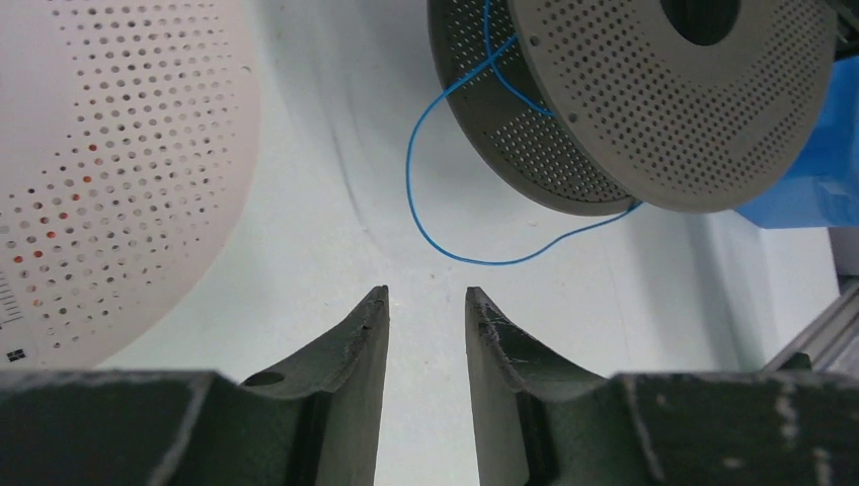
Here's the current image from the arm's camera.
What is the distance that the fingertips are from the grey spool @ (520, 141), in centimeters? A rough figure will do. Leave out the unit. 11
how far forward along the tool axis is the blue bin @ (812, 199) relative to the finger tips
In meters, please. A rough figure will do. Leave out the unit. 0.20
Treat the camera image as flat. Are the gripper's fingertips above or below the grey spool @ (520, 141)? below
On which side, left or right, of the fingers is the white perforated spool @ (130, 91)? left
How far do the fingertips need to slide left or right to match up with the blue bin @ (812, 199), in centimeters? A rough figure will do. right 34
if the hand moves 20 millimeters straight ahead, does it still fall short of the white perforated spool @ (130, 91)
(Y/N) Y
